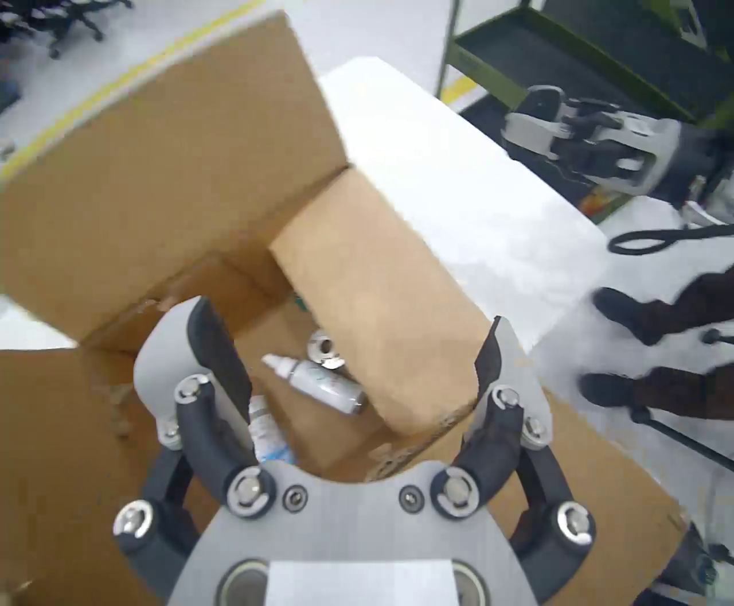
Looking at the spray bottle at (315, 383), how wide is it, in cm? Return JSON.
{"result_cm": 3.8}
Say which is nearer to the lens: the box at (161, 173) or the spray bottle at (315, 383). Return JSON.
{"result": "box"}
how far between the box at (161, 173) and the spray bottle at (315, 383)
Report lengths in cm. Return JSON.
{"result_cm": 25.7}
